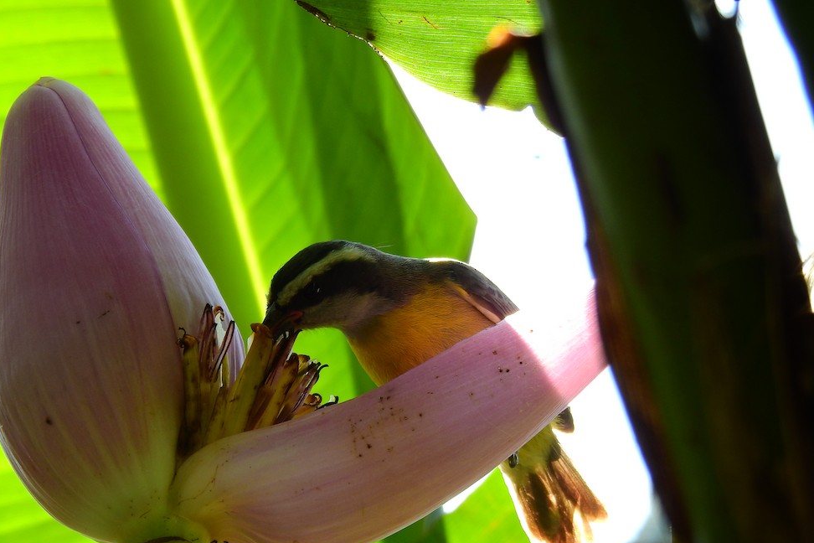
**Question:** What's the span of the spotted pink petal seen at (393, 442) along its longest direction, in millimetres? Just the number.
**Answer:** 108

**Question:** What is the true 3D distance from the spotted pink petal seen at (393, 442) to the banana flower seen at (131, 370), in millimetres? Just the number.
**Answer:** 68

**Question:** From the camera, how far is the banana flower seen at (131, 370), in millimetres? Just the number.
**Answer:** 366

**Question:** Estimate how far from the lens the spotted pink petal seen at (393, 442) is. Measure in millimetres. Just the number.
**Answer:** 359

